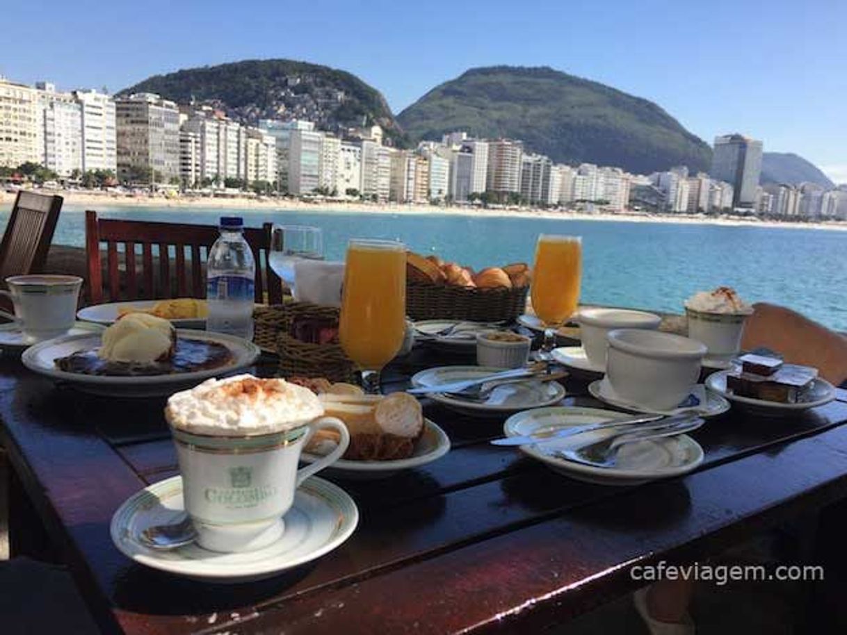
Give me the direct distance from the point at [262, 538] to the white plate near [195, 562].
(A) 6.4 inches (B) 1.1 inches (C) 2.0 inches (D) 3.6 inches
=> (C)
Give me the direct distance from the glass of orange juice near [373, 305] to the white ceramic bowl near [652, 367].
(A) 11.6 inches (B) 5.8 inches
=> (A)
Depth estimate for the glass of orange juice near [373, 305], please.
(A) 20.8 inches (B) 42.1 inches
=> (B)
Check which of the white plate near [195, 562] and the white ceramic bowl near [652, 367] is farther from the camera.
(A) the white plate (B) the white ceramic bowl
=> (B)
